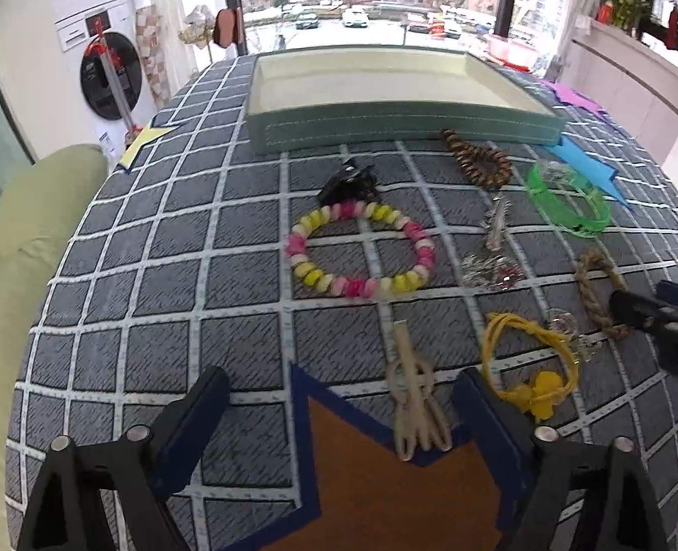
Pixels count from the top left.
- the surface at (424, 29) vs the orange star at pixel (388, 507) nearer: orange star at pixel (388, 507)
- distance the surface at (384, 429) to the orange star at pixel (388, 507) (centimeters): 3.2
- the surface at (534, 85) depth (centimeters): 36.7
- camera-to-surface at (384, 429) distance (centimeters): 10.5
- farther one between the surface at (145, 134) and the surface at (201, 350): surface at (145, 134)
